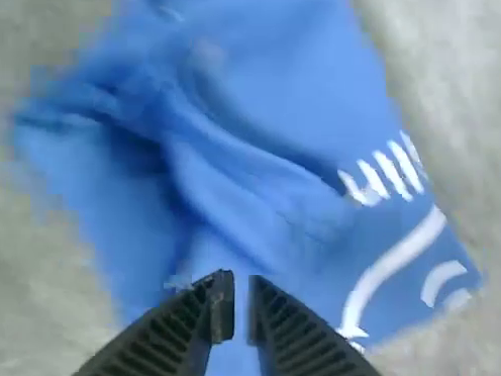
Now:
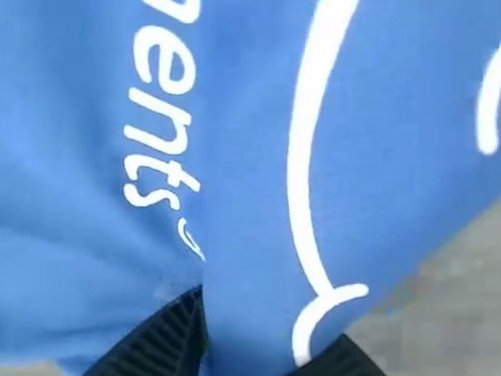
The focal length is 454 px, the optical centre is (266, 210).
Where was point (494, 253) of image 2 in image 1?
out of view
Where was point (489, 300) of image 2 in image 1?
out of view
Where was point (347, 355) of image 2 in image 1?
on the gripper
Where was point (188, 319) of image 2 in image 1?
on the gripper
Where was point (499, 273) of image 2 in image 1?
out of view
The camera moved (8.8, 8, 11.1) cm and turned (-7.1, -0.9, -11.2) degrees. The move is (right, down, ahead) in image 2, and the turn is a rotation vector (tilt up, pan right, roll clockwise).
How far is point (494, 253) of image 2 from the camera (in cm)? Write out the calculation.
Match in image 1: out of view, so can't triangulate
Depth by eye ≈ 13.8 cm
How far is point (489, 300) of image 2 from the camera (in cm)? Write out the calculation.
Match in image 1: out of view, so can't triangulate
Depth by eye ≈ 14.6 cm
